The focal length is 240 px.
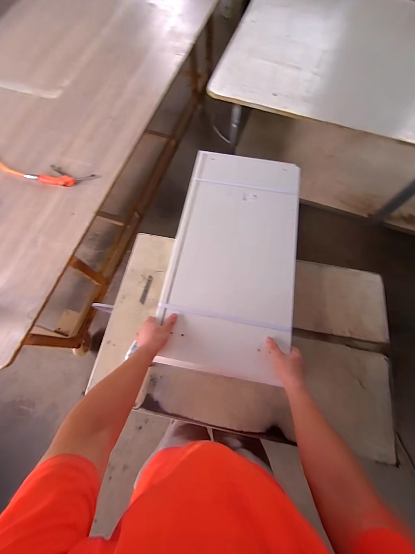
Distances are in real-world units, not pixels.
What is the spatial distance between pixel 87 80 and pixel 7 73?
1.522 ft

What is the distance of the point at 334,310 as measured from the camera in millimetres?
824

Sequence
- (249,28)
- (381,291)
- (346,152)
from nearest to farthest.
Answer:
(381,291), (249,28), (346,152)

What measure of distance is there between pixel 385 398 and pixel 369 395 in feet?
0.146

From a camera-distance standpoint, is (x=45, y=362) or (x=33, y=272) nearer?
(x=33, y=272)

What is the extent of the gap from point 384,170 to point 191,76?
1.536 metres

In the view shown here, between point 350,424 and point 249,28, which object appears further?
point 249,28

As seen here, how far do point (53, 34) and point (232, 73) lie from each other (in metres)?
1.124

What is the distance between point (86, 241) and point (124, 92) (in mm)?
963

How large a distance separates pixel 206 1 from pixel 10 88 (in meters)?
1.388

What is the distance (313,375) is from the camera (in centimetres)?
77.0

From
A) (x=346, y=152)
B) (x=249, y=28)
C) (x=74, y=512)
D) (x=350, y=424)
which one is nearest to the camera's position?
(x=74, y=512)

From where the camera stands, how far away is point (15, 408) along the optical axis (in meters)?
1.459

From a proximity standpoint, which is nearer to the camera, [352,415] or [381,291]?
[352,415]

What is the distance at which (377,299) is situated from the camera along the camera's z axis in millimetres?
831

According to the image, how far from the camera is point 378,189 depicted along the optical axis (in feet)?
5.142

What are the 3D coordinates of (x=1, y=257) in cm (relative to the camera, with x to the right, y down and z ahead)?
(-80.0, -7.6, 91.8)

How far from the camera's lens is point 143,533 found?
23.0 centimetres

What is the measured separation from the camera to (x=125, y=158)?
3.446 feet

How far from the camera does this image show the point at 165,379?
2.409ft

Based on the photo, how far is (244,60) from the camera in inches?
46.72

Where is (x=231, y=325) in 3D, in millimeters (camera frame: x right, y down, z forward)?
(71, 143, 713)

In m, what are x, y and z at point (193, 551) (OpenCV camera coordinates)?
(-0.013, 0.251, 0.227)
